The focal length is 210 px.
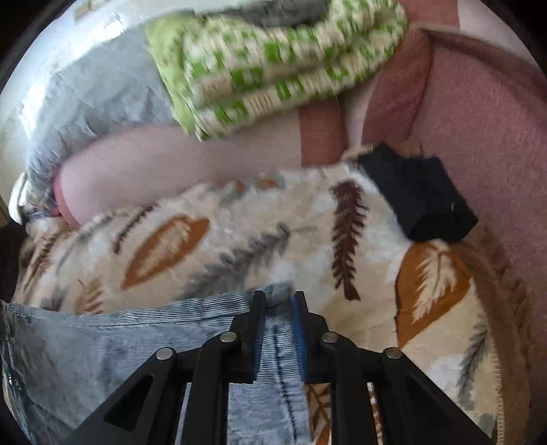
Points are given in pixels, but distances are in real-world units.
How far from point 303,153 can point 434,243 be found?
288mm

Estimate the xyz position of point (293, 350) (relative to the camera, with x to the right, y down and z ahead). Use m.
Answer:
(0.010, 0.064, 0.112)

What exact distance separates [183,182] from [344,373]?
424 millimetres

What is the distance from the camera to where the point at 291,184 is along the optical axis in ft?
1.180

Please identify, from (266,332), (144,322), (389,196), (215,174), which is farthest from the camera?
(215,174)

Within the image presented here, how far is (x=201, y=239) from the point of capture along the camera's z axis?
0.967 feet

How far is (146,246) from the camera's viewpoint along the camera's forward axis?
0.976 feet

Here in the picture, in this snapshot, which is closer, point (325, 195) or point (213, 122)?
point (213, 122)

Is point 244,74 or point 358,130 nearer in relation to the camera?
point 244,74

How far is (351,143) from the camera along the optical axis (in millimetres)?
405

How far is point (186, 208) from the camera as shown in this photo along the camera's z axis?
1.146 ft

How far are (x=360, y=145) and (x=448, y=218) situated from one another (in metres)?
0.246

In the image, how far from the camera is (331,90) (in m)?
0.274

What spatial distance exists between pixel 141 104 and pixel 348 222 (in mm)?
408

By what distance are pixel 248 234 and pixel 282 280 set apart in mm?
89

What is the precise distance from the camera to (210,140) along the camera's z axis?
33.5 cm

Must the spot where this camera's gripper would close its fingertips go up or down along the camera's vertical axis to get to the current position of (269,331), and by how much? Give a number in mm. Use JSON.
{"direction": "down", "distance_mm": 20}

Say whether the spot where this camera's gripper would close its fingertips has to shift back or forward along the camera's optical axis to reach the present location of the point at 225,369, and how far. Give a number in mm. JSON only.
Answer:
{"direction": "back", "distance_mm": 66}

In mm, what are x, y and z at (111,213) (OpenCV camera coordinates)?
(-374, -62, 365)

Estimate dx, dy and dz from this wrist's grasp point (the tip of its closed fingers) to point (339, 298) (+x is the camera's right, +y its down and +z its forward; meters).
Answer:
(0.068, 0.027, 0.091)

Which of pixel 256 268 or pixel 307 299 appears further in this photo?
pixel 256 268

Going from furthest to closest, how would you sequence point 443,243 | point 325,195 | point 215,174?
point 215,174 → point 325,195 → point 443,243

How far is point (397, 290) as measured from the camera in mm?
216

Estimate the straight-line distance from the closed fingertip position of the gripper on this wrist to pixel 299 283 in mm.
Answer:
108

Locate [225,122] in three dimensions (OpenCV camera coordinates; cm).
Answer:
(-7.7, -17.7, 27.0)

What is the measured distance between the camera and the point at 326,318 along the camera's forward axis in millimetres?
207

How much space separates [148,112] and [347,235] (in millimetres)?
395
